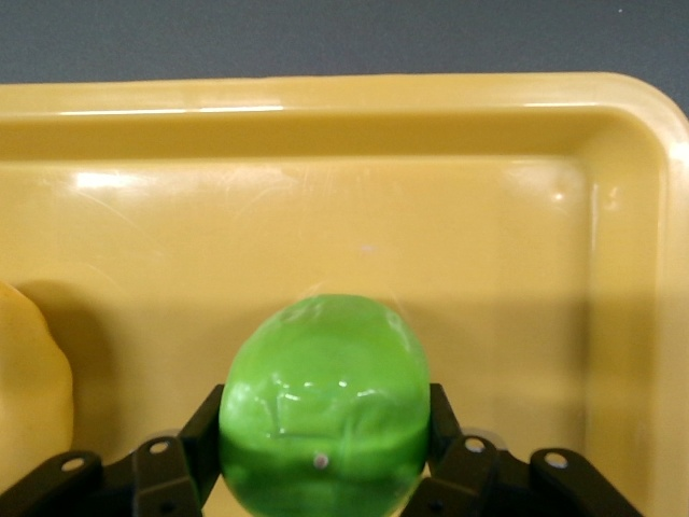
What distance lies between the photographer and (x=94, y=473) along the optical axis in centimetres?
10.4

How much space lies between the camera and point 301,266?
18.3cm

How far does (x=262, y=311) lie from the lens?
0.18 m

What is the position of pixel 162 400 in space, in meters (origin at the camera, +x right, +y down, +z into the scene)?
(-0.085, 0.064, 0.189)

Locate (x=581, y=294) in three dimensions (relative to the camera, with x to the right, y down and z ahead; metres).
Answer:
(0.101, 0.015, 0.178)

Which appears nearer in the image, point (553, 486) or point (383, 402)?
point (553, 486)

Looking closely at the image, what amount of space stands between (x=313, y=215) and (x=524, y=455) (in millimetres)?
140

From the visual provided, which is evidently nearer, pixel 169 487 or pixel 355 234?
pixel 169 487

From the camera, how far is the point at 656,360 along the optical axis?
6.07 inches

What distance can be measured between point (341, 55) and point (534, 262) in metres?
0.12

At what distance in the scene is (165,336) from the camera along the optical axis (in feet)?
0.62

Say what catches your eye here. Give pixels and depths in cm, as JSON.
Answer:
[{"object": "apple", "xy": [324, 402], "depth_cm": 11.3}]

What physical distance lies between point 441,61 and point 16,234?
206 mm

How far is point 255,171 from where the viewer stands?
18.3 cm

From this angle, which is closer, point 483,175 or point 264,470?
point 264,470

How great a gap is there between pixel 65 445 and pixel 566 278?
0.22m

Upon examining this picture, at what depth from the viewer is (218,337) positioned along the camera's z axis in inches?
7.35

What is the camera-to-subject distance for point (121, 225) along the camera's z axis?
0.19 m
